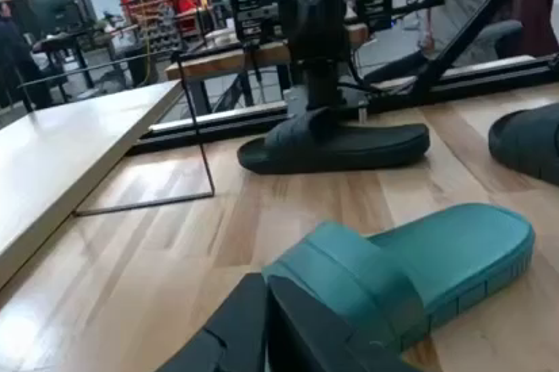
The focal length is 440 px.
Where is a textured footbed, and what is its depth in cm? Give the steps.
Position in the image: (368, 148)
Edge pixels: (238, 154), (427, 143)
Apparent span = sqrt((427 - 238)^2 + (154 - 143)^2) = 189 px
Actual span: about 24.2 cm
Distance = focal length * actual span / apparent span = 440 * 24.2 / 189 = 56.3 cm
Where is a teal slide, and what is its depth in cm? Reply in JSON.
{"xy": [398, 279], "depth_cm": 26.6}
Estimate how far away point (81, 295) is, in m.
0.438
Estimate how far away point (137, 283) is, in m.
0.431
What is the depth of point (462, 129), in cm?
57.6
